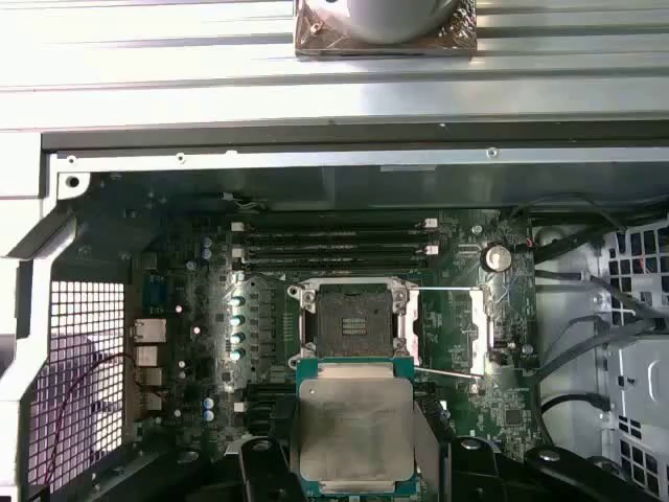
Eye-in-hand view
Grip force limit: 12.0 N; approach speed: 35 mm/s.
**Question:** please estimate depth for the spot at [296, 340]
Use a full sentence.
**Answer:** The spot at [296, 340] lies at roughly 32.4cm from the camera.

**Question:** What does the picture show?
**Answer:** A gripper holds a CPU near the open socket on a motherboard inside a computer case.

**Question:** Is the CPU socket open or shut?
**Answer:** Open

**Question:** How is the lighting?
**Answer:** Bright at the top, dim inside the case

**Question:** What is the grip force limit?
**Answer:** The grip force limit is 12.0 N.

